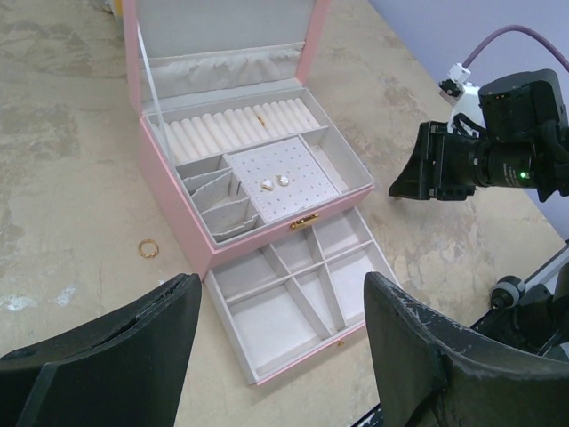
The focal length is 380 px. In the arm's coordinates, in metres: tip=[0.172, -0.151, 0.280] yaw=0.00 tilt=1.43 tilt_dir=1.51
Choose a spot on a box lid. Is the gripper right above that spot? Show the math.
Box lid: pixel (220, 44)
Where the gripper would land: (188, 391)
Offset right in the image ≈ -0.036 m, ignoring height (the point only appears right of the landing spot because of the viewpoint)
Offset up in the image ≈ 0.327 m
Image right, in the arm's axes = (cos(yaw), sin(yaw)) = (cos(0.00), sin(0.00)) = (1.000, 0.000)
Image up, in the arm's axes = (-sin(yaw), cos(yaw)) = (0.000, 1.000)
Move = offset right × image right + offset up × image up = -0.036 × (1.000, 0.000) + 0.327 × (0.000, 1.000) = (-0.036, 0.327) m
Target = tip + move = (0.172, -0.151) + (-0.036, 0.327) = (0.136, 0.176) m
Distance to move = √((-0.036)² + 0.327²) = 0.329 m
Lined up (within 0.02 m)? 0.329 ≥ 0.02, so no
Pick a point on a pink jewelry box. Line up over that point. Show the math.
Pink jewelry box: pixel (260, 180)
Where the gripper would land: (188, 391)
Offset right in the image ≈ 0.035 m
Offset up in the image ≈ 0.205 m
Image right, in the arm's axes = (cos(yaw), sin(yaw)) = (cos(0.00), sin(0.00)) = (1.000, 0.000)
Image up, in the arm's axes = (-sin(yaw), cos(yaw)) = (0.000, 1.000)
Move = offset right × image right + offset up × image up = 0.035 × (1.000, 0.000) + 0.205 × (0.000, 1.000) = (0.035, 0.205) m
Target = tip + move = (0.172, -0.151) + (0.035, 0.205) = (0.207, 0.054) m
Distance to move = √(0.035² + 0.205²) = 0.208 m
Lined up before the move (within 0.02 m)? 0.208 ≥ 0.02, so no
